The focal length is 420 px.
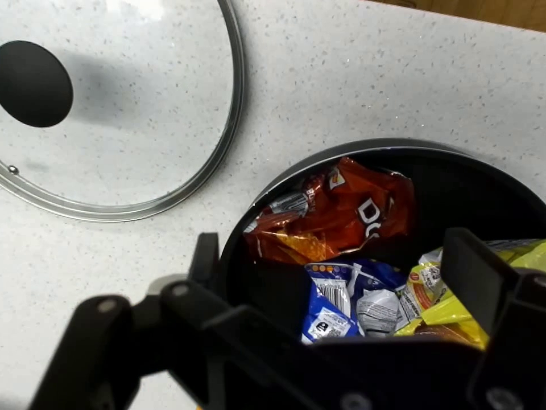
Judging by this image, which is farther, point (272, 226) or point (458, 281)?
point (272, 226)

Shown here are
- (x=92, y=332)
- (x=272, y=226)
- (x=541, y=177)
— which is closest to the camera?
(x=92, y=332)

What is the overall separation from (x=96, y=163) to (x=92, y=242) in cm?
9.1

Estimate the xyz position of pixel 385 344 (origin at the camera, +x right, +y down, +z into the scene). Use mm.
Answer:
(25, 31, 93)

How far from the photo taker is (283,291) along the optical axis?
0.419 m

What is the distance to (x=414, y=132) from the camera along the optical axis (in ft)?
1.107

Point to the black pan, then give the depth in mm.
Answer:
(488, 200), 348 mm

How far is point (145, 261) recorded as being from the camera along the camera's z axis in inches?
16.65

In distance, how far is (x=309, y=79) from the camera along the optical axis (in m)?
0.323

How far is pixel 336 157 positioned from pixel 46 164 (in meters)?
0.269

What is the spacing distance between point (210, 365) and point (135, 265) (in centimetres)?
35.7

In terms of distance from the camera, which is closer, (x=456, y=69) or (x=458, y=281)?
(x=458, y=281)

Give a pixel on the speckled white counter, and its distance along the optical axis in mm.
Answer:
(56, 274), 442 mm

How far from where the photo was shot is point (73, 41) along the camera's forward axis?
0.321m

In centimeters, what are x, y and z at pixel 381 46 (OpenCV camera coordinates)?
(7.9, -11.6, 30.8)

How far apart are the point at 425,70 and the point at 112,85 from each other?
0.247m

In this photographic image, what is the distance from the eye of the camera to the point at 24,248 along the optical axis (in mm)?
427

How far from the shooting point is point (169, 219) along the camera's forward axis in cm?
39.5

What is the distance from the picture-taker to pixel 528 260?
0.283 m

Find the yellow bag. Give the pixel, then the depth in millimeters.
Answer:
(448, 310), 301 millimeters
